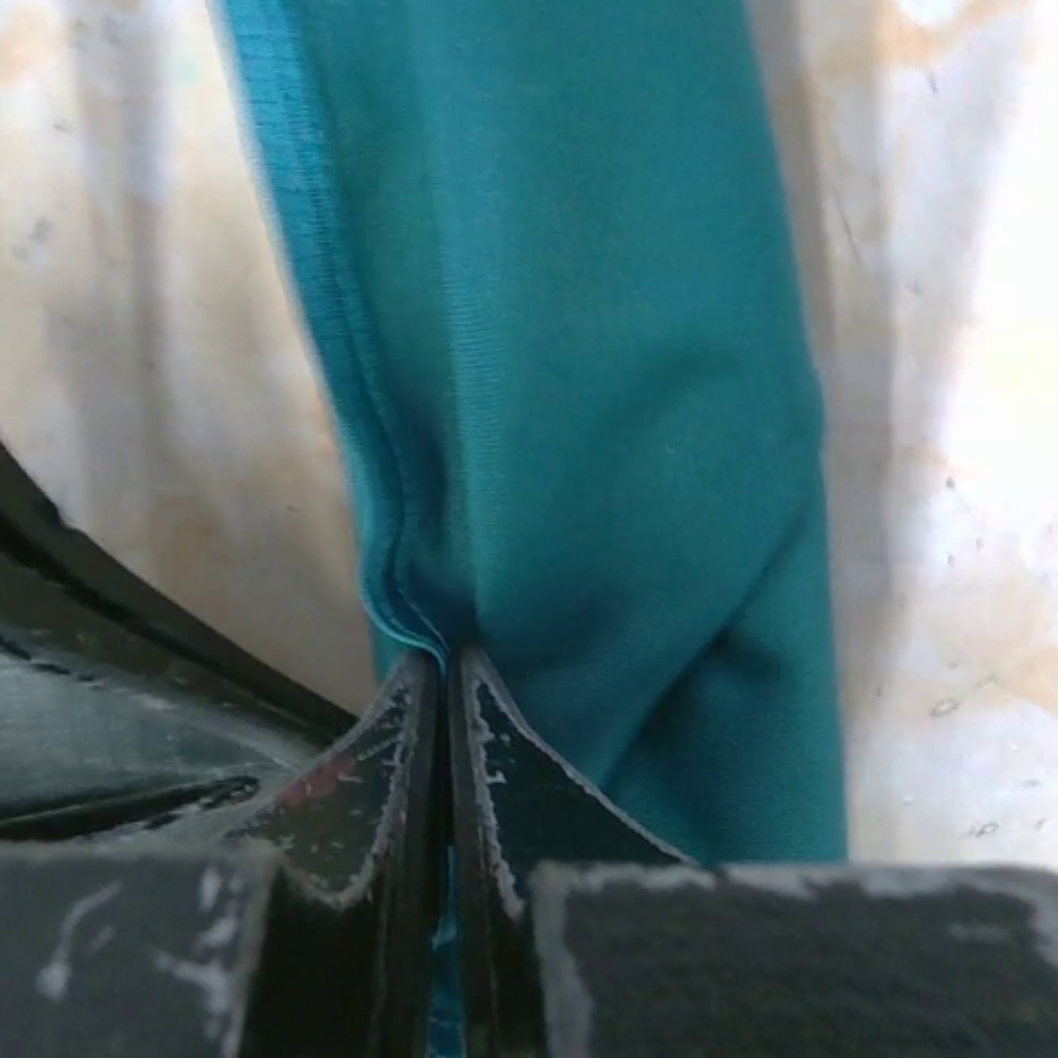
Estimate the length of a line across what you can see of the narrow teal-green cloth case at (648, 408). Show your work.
Real span: about 6.6 cm
Endpoints: (347, 463), (814, 379)
Apparent span = sqrt((814 - 347)^2 + (463 - 379)^2) = 474 px
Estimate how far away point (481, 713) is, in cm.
11.2
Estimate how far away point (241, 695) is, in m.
0.14
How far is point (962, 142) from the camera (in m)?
0.11
